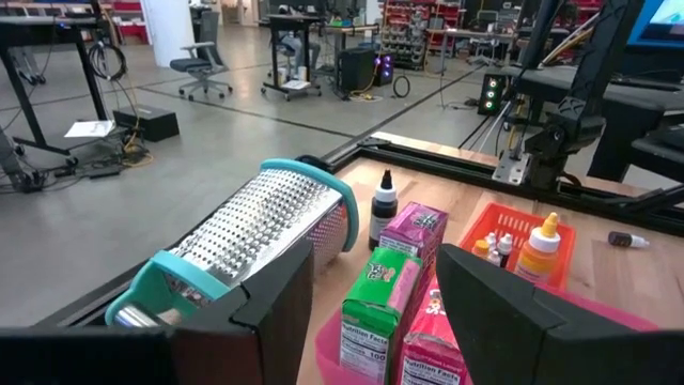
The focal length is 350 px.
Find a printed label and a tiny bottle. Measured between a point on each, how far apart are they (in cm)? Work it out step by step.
Printed label: at (361, 343), depth ~ 24.1 cm
Tiny bottle: at (504, 247), depth ~ 43.6 cm
Offset in the image plane ~ 19.4 cm
Depth offset = 43.6 - 24.1 = 19.5 cm
Straight-line distance = sqrt(offset in the image plane**2 + depth offset**2) = sqrt(19.4**2 + 19.5**2) = 27.5 cm
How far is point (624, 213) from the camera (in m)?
0.566
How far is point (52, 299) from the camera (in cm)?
151.7
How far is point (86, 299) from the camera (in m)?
1.513
